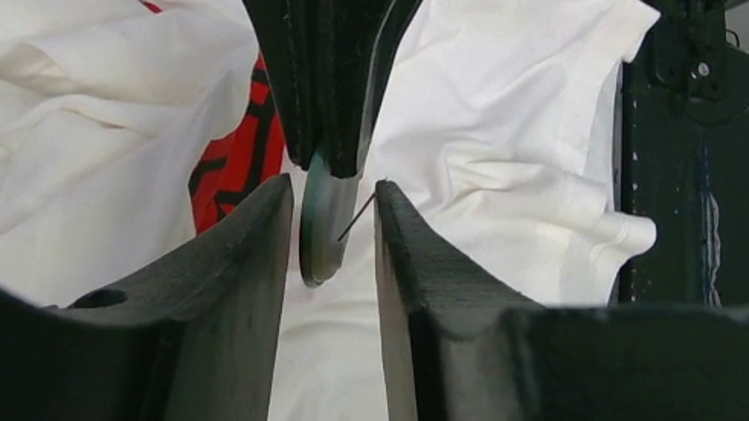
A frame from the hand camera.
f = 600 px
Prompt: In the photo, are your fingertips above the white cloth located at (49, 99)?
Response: no

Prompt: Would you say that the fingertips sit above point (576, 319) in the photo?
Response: yes

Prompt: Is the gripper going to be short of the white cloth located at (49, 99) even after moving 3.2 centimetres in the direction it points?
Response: yes

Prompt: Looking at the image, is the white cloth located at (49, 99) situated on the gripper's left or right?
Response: left

